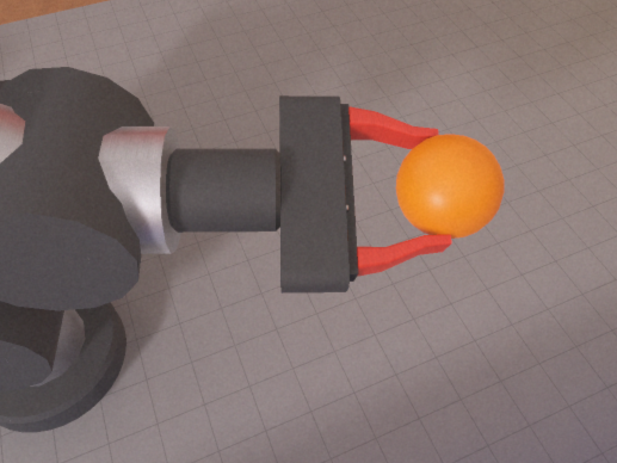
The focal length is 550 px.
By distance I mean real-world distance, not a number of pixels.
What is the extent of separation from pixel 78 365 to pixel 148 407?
0.073m

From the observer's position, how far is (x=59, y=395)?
1.565 feet

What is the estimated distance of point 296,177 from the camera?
34.8cm

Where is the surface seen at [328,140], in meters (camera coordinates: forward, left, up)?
(0.357, -0.013, 0.060)

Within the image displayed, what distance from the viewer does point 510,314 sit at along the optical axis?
21.96 inches

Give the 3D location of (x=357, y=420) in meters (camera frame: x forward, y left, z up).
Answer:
(0.499, -0.044, -0.169)

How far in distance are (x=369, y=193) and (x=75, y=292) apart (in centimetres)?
38.1

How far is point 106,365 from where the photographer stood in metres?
0.495

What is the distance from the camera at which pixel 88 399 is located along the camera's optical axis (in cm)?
48.9

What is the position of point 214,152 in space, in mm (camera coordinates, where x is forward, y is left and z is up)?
(343, 59, 50)

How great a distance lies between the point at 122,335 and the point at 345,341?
213mm

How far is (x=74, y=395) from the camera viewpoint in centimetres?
47.7

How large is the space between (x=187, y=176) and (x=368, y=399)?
0.945 ft

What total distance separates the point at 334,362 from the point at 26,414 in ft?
0.886

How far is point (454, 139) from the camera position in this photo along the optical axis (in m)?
0.344

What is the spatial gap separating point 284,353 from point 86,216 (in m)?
0.289

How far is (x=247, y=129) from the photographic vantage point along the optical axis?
0.709m

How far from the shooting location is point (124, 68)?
77.9 centimetres
